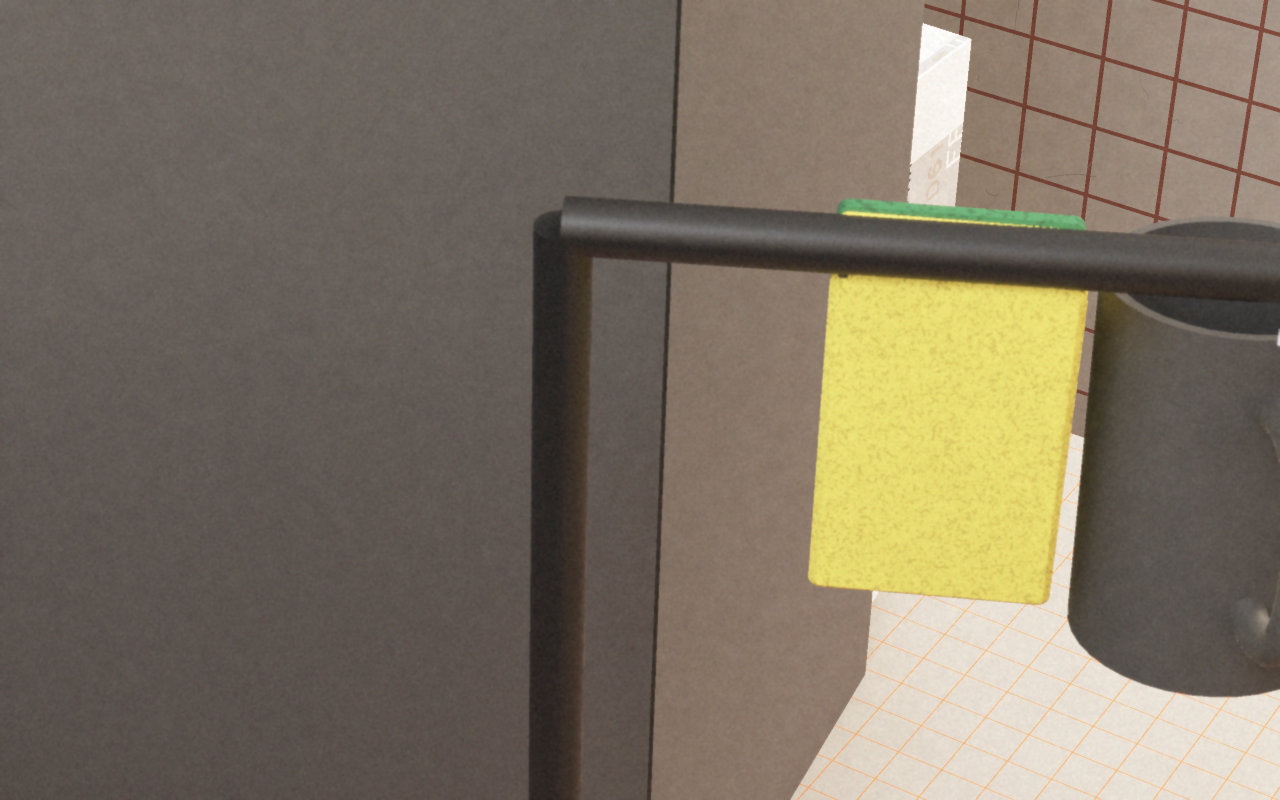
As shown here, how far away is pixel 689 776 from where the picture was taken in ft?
3.61

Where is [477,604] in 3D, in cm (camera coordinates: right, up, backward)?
(-5.2, -6.6, -98.0)

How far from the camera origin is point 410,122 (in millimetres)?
876

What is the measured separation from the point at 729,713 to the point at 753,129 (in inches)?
9.88

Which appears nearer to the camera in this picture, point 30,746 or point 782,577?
point 30,746

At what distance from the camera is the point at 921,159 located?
139.2 centimetres

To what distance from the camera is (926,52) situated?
1.38 meters

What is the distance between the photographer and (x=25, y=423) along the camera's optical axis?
90.1cm

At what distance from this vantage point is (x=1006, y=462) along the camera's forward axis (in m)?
0.78

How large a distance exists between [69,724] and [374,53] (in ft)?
0.82

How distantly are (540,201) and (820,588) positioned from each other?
13.76 inches

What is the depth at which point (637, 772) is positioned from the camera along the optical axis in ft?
3.40

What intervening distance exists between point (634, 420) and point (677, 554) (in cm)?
8.1

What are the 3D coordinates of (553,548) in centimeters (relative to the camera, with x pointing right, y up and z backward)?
(-2.3, -3.9, -80.3)

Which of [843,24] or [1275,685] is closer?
[1275,685]

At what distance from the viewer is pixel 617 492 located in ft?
3.18
